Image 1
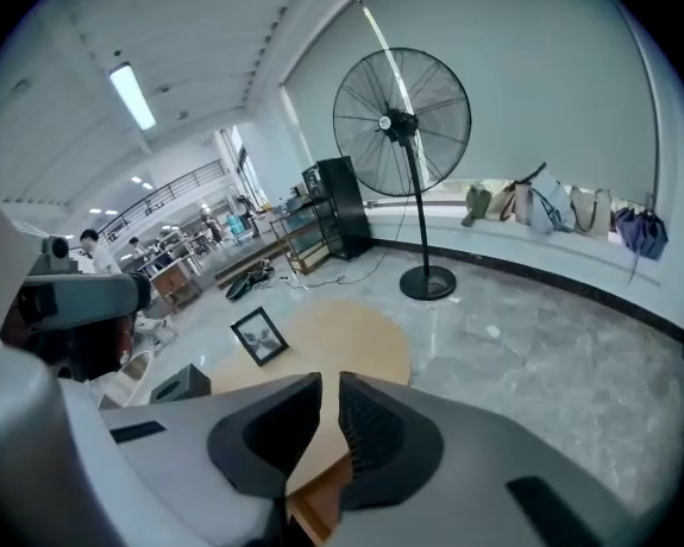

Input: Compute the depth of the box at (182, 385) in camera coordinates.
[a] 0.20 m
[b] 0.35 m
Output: b
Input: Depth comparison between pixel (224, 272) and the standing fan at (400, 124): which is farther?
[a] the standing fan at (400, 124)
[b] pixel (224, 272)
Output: b
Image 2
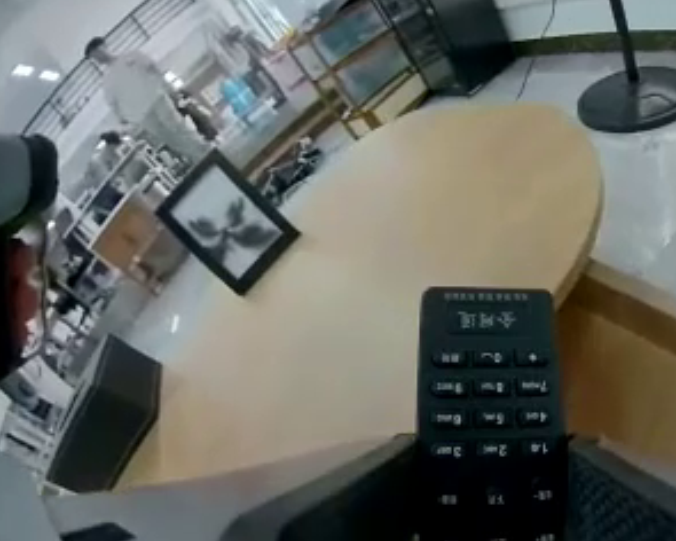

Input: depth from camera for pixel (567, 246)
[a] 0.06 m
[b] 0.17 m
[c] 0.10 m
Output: b
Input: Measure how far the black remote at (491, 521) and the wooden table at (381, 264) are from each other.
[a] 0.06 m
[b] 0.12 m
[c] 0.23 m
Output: c
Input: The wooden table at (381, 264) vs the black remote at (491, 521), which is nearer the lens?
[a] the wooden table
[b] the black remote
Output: b
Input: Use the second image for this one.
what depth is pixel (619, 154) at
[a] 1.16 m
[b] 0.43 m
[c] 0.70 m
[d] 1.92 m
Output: c
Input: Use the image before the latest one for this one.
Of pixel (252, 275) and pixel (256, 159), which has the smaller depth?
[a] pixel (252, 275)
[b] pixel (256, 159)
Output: a
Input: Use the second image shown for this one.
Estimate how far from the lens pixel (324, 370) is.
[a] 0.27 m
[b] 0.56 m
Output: a
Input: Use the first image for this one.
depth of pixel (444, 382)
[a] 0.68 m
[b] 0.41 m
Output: a
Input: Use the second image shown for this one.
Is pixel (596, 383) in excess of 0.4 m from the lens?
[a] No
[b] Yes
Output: a
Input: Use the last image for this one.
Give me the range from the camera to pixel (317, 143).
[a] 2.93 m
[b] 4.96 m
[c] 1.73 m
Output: a
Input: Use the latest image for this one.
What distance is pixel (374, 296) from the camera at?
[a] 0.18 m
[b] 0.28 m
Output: b
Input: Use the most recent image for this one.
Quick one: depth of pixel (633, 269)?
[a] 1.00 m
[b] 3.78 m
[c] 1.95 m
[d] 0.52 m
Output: d
